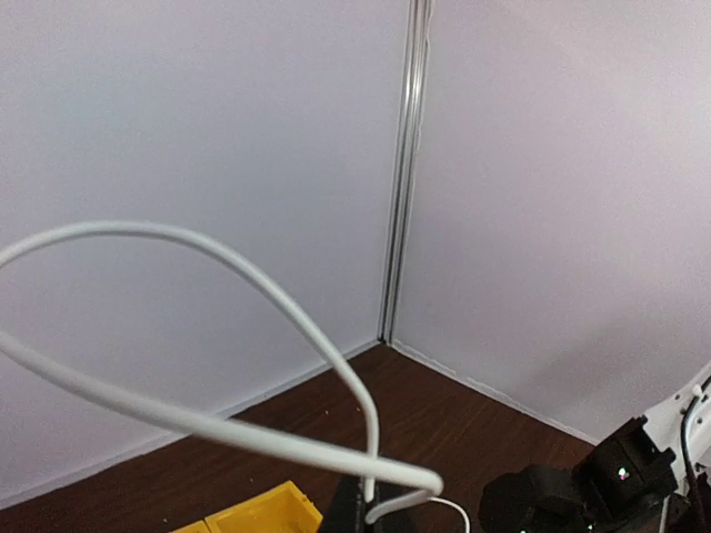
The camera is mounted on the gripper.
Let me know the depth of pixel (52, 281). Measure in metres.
0.362 m
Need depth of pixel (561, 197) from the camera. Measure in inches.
23.6 in
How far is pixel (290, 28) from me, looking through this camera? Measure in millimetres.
503 mm
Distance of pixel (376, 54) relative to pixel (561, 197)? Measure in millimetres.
448 mm
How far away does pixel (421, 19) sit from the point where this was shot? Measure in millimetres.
676 mm
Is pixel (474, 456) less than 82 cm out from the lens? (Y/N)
Y
